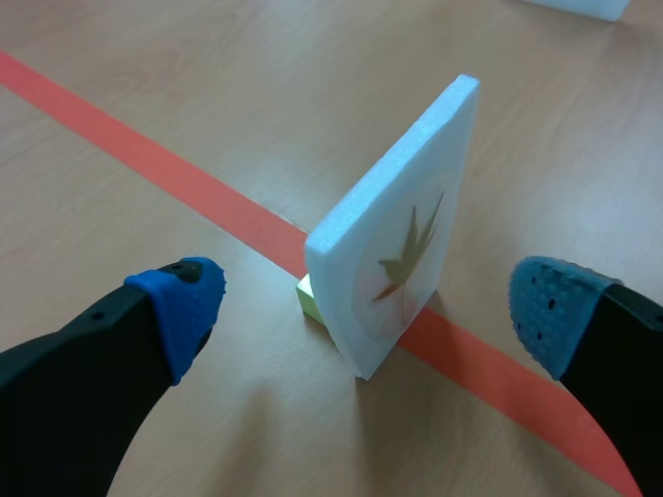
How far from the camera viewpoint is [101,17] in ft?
0.90

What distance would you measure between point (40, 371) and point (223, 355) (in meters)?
0.09

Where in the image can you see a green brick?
(307, 294)

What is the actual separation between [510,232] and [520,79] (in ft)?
0.35

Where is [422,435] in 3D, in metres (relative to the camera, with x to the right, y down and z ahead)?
(0.029, 0.060, 0.136)

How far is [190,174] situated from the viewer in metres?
0.20

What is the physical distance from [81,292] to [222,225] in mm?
64

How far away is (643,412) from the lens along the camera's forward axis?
0.08 metres

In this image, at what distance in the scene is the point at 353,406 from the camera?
142 mm

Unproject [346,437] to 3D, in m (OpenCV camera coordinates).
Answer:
(0.004, 0.061, 0.137)

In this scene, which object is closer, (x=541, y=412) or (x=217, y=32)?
(x=541, y=412)

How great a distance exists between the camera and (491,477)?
129 millimetres

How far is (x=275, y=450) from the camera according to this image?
0.14 metres

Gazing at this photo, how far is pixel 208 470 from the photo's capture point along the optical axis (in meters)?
0.13

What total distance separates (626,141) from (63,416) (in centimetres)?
24.7

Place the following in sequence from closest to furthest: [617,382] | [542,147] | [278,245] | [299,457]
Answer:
1. [617,382]
2. [299,457]
3. [278,245]
4. [542,147]

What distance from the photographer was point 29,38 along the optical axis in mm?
265

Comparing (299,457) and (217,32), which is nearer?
(299,457)
